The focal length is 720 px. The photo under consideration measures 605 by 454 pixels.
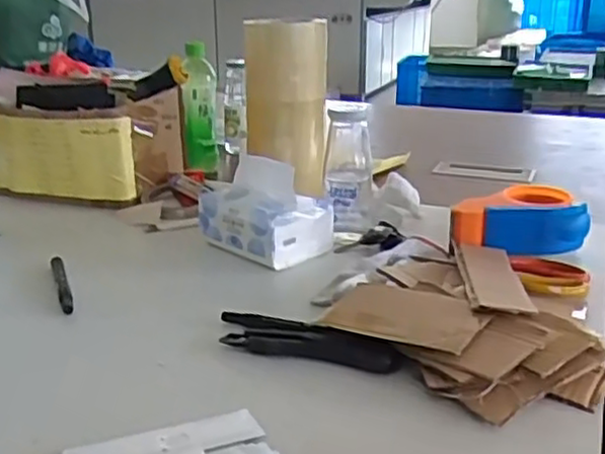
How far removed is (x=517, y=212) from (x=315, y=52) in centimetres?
35.8

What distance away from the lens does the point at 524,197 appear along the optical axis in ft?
2.81

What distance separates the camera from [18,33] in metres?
1.52

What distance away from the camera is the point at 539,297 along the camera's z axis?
711mm

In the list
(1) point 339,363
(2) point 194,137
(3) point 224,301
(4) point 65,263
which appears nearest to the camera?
(1) point 339,363

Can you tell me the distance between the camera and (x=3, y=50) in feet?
5.03

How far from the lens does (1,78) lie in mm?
1044

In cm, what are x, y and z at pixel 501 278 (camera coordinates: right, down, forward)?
(19.4, 5.0, 71.0)

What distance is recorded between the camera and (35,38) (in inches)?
60.58

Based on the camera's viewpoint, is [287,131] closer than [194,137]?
Yes

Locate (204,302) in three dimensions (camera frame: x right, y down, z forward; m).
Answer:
(-0.099, 0.076, 0.719)

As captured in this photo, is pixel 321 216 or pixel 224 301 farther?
pixel 321 216

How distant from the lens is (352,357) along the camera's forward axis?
0.61m

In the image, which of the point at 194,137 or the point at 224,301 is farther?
the point at 194,137

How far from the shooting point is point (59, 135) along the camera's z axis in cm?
95.6

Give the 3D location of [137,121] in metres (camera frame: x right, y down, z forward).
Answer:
(-0.222, -0.143, 0.960)

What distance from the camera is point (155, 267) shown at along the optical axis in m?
0.80

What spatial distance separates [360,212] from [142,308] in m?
0.33

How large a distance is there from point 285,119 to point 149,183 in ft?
0.72

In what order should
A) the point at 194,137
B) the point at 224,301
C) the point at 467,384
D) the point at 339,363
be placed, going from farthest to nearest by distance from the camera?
the point at 194,137 → the point at 224,301 → the point at 339,363 → the point at 467,384

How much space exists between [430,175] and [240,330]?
0.62 metres

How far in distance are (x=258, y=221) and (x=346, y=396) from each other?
26.7 centimetres

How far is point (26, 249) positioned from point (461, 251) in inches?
19.56
